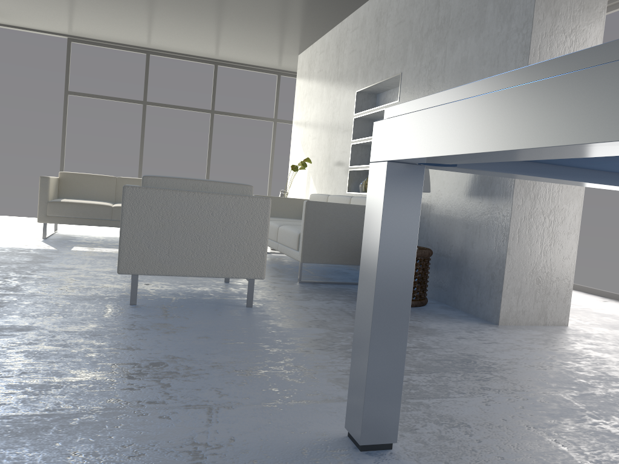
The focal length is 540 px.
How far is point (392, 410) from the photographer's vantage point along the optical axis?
1.33 metres

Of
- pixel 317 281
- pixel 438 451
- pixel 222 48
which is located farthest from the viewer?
pixel 222 48

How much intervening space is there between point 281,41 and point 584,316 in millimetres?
4787

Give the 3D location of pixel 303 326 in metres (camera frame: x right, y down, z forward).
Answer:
(-0.03, 0.45, 2.55)

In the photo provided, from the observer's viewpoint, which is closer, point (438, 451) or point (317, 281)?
point (438, 451)

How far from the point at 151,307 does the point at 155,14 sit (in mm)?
4471

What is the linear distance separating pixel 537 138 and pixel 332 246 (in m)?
3.03

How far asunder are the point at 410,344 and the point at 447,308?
1.04 m

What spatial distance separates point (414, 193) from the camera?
1300mm

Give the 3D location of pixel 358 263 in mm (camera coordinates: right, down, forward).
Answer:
(357, 230, 3887)

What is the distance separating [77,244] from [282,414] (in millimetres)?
3977

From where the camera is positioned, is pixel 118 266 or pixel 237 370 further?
pixel 118 266

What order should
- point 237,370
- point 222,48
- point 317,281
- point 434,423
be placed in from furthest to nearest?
point 222,48 > point 317,281 > point 237,370 > point 434,423

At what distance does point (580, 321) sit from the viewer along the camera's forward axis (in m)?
3.30

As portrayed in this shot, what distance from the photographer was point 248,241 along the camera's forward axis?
2.82 metres

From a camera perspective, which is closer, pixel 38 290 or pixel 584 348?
pixel 584 348

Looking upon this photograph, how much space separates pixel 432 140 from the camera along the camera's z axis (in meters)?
1.08

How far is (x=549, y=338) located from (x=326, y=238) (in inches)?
63.0

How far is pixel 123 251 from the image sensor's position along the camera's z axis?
263cm

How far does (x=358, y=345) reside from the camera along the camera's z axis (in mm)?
1361

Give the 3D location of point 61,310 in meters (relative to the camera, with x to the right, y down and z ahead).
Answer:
(-1.14, 0.36, 2.46)

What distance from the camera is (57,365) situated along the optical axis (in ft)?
5.71

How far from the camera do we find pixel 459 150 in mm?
987
